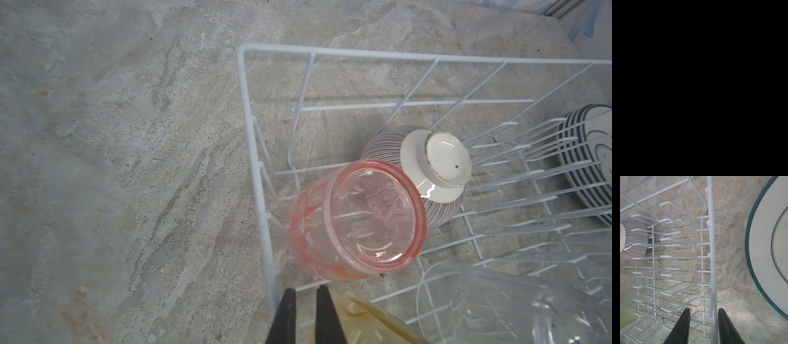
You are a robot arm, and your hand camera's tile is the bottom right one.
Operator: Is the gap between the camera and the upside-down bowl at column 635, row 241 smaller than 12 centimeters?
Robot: no
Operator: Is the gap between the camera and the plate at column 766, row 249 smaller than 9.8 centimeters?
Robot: no
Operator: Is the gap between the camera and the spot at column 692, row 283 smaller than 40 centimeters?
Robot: yes
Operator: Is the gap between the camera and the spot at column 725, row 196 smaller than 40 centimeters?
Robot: yes
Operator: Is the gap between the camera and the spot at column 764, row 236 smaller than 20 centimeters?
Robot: yes
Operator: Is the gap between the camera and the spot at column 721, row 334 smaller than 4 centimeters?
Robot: no
